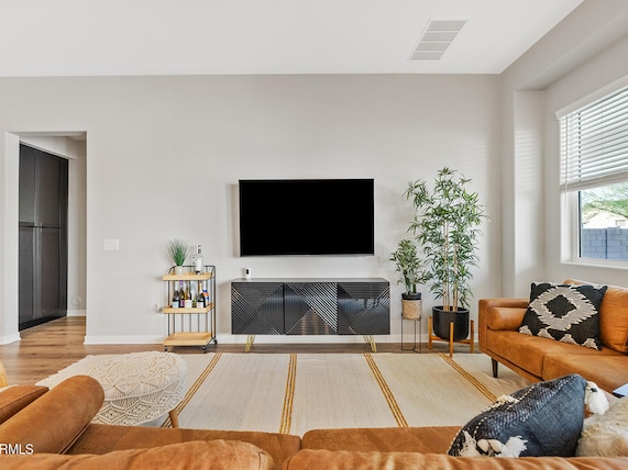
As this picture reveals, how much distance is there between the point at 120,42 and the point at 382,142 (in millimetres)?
2678

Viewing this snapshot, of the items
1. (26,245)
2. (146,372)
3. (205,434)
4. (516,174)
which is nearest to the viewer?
(205,434)

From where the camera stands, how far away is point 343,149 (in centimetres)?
420

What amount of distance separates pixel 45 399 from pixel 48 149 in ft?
16.8

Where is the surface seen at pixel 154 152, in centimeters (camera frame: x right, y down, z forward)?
(-173, -90, 415)

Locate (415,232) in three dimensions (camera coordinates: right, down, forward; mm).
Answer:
(1077, -29, 4147)

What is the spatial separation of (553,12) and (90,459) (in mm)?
3953

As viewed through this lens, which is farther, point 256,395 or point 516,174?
point 516,174

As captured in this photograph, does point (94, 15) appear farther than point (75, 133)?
No

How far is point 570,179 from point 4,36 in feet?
17.0

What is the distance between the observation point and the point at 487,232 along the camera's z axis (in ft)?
13.9

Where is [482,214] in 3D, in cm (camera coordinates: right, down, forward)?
(180, -22, 418)

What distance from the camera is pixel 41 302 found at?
5.10 m

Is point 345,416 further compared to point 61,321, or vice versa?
point 61,321

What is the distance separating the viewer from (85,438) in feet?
3.91

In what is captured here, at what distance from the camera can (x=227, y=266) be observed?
415 centimetres

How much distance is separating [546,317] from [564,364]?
577 millimetres

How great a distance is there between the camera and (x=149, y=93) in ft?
13.6

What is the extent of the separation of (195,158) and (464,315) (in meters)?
3.18

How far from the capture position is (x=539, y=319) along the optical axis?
2727mm

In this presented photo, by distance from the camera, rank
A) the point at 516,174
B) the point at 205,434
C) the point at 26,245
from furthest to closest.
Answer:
the point at 26,245 → the point at 516,174 → the point at 205,434

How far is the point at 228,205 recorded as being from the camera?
4.16 metres

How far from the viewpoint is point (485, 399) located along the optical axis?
2.65 metres
